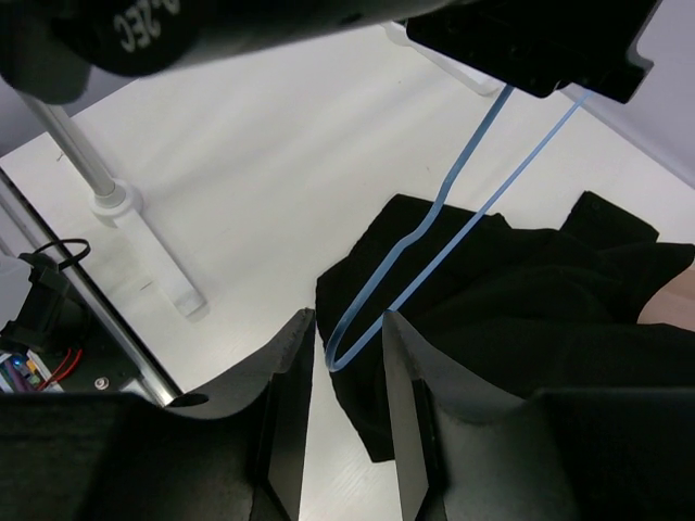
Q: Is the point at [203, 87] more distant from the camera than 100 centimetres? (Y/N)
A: N
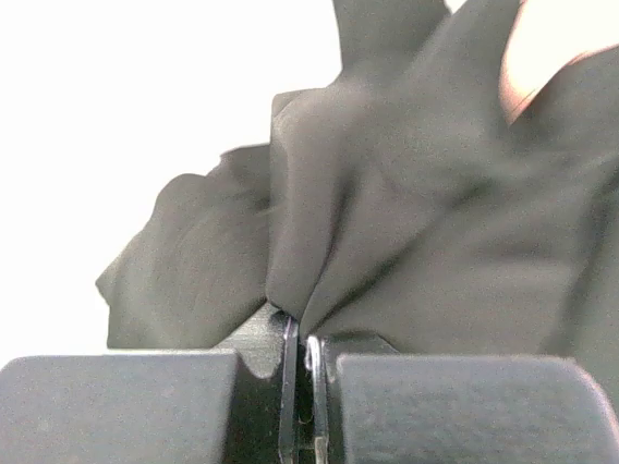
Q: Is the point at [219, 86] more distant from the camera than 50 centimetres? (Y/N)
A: N
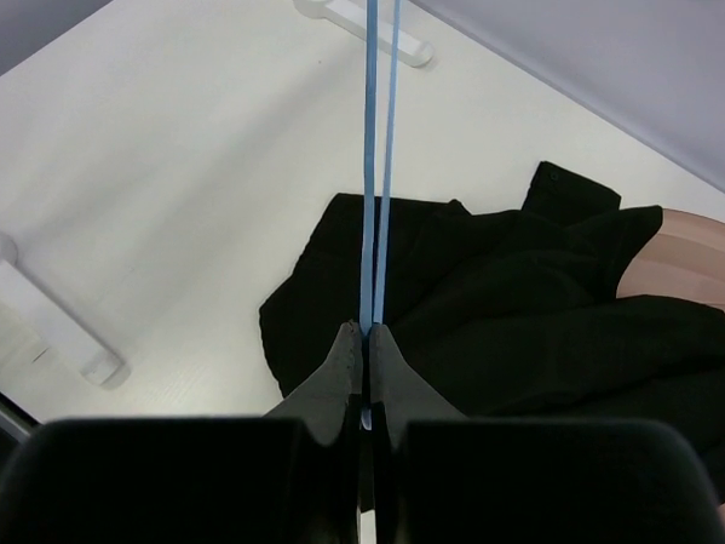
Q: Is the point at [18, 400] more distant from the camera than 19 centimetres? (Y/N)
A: Y
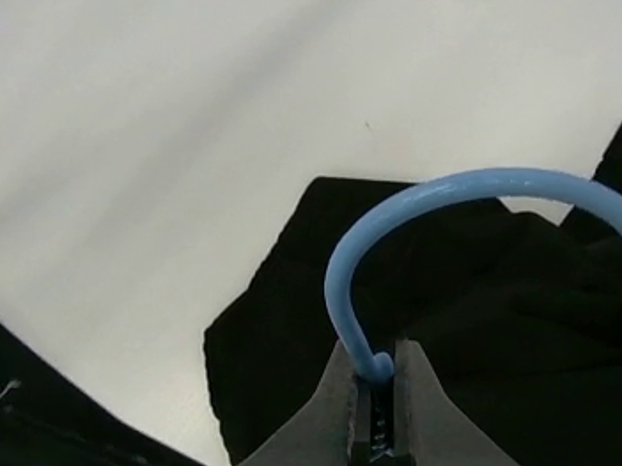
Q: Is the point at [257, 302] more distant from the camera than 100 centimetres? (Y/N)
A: N
